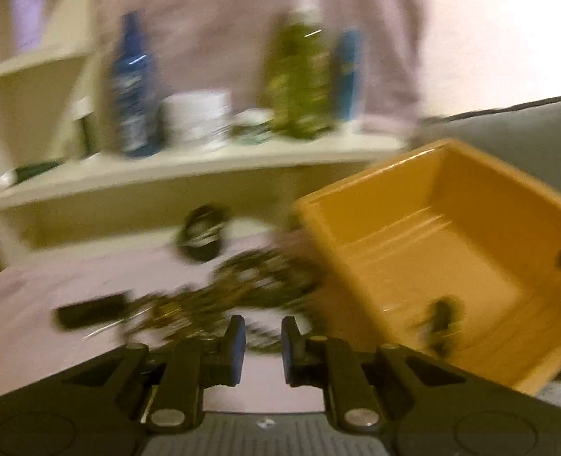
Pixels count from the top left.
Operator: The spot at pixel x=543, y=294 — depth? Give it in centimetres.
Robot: 22.8 centimetres.
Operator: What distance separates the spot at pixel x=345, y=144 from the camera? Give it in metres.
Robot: 0.361 metres.
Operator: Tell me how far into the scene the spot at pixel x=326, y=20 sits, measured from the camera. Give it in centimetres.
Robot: 33.2 centimetres.
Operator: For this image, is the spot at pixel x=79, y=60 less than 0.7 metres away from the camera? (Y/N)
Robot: Y.
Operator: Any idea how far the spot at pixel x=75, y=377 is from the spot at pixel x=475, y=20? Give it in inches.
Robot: 27.0 inches.
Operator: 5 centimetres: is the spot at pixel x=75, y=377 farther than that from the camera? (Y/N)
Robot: Y.
